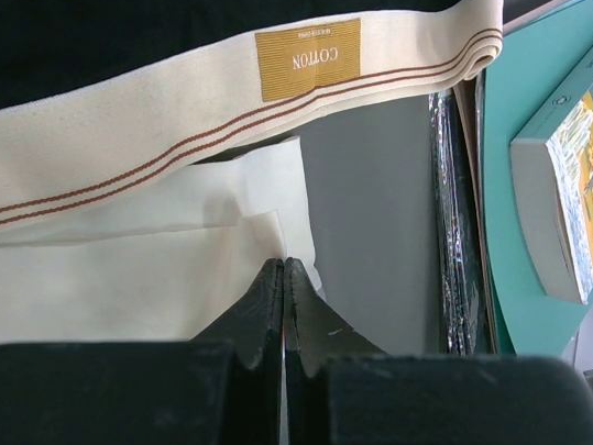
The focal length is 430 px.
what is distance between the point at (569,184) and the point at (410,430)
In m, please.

Roughly 0.287 metres in a straight line.

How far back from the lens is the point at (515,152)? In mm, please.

Depth: 261 millimetres.

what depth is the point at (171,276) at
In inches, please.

The point at (171,276) sits about 5.9 inches away.

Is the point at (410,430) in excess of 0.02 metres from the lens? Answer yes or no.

Yes.

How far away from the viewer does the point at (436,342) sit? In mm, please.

I'd estimate 310 millimetres.

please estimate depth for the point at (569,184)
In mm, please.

I'd estimate 266 millimetres.

